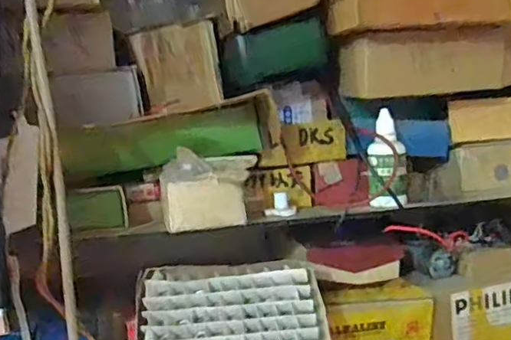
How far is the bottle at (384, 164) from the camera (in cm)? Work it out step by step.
Opposite edges: (385, 107), (387, 209)
True span ≈ 9.6 cm
Span in pixels = √((387 − 385)² + (209 − 107)²) = 102 px
Focal length ≈ 560 px
Distance from the camera = focal length × true span ÷ span in pixels = 560 × 9.6 ÷ 102 = 52.7 cm
